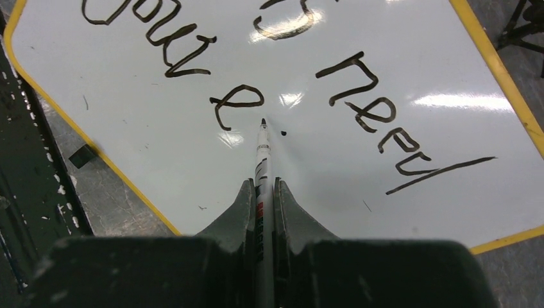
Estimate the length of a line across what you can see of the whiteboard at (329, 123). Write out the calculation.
Physical span ≈ 33.6 cm
Endpoints: (70, 123), (521, 123)
Apparent span = 521 - 70 = 451 px
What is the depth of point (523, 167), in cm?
16.9
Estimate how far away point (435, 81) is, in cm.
16.1
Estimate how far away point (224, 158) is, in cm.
22.1
